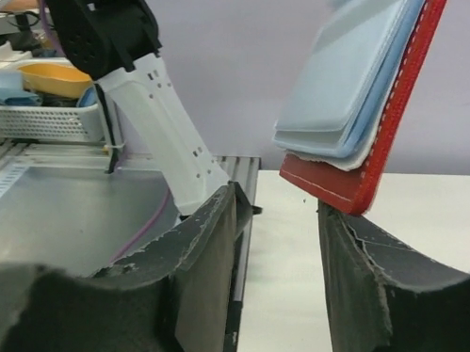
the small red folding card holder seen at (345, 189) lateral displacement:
2 cm to the right.
